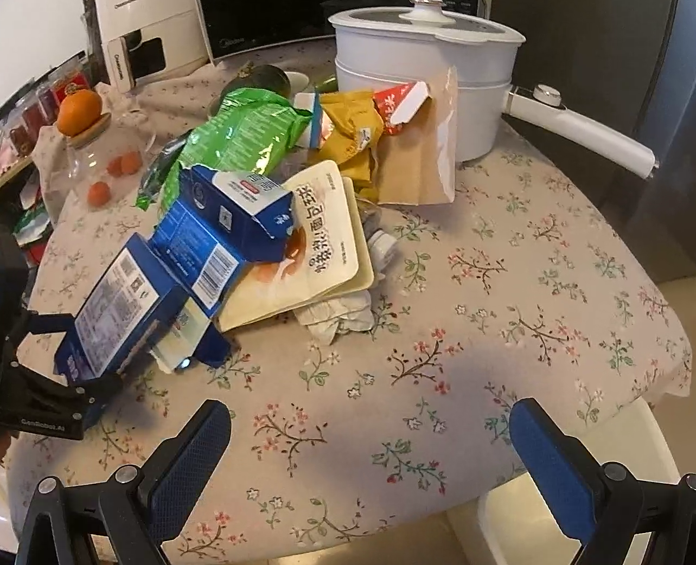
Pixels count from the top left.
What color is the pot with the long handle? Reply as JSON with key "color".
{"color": "white"}
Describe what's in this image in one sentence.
A robot gripper reaches over a table with a flowered cloth, where empty packaging, crumpled tissue, fruit and a lidded pot are spread around, with a second gripper at the left edge.
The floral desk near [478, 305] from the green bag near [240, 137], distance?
Approximately 0.251 m
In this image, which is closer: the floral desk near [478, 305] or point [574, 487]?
Point [574, 487]
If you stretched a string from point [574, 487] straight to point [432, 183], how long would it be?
Approximately 0.253 m
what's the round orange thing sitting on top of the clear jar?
an orange fruit, likely a mandarin or orange
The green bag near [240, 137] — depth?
Approximately 0.261 m
